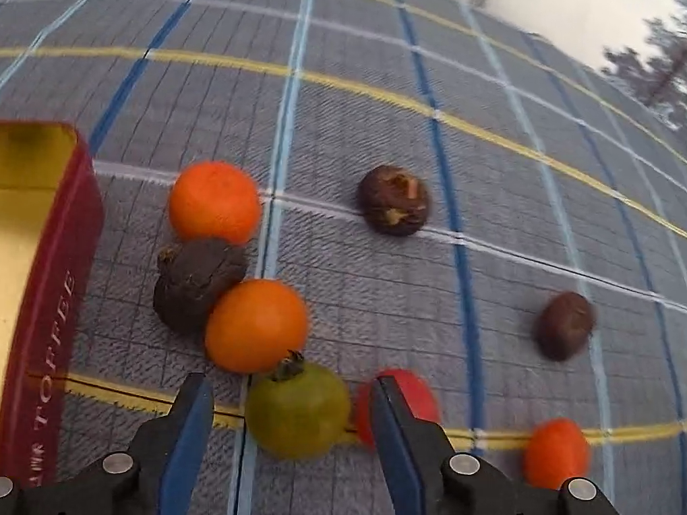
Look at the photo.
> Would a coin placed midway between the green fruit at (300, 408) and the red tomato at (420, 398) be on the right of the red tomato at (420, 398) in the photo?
no
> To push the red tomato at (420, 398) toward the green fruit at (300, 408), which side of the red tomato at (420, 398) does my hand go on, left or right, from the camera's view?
right
